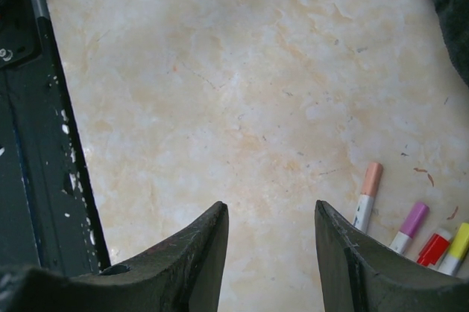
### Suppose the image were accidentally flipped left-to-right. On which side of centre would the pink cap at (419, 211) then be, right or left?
left

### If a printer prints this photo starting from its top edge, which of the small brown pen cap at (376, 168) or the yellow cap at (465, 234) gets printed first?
the small brown pen cap

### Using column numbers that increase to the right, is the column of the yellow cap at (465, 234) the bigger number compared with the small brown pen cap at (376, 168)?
yes

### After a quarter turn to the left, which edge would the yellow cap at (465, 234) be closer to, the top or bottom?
top

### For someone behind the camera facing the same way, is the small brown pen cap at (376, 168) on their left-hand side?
no

